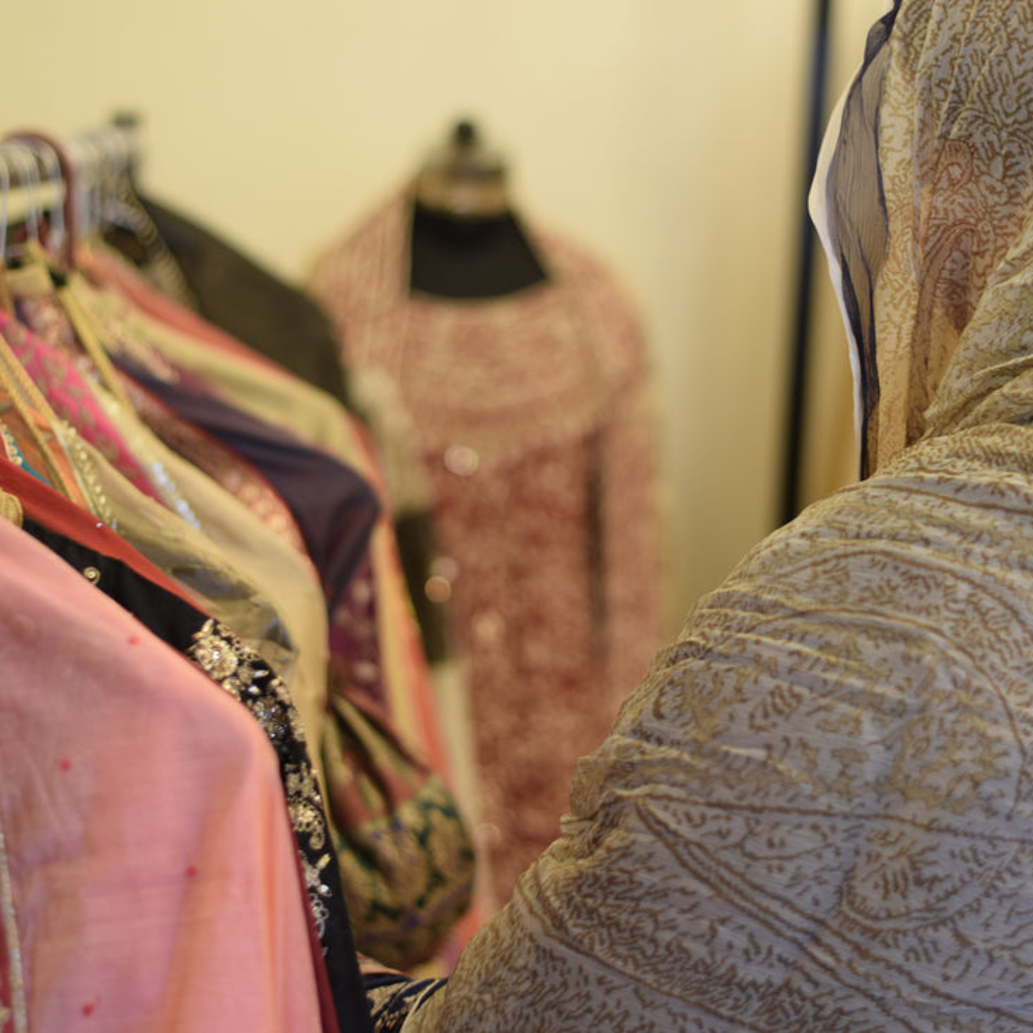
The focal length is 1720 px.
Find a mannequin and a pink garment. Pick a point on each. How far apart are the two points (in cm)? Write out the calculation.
Mannequin: pixel (467, 226), depth: about 229.5 cm
Pink garment: pixel (517, 499), depth: about 227.7 cm
Difference in the image plane: about 37.4 cm
Depth difference = 229.5 - 227.7 = 1.8 cm
Total distance = sqrt(difference in the image plane^2 + depth difference^2) = sqrt(37.4^2 + 1.8^2) = 37.4 cm
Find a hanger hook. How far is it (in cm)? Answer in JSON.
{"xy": [64, 195], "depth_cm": 144.4}
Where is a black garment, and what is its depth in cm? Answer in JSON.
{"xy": [252, 302], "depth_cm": 183.6}
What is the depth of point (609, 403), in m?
2.31
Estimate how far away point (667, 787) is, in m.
1.08
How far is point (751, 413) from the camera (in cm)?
312.1
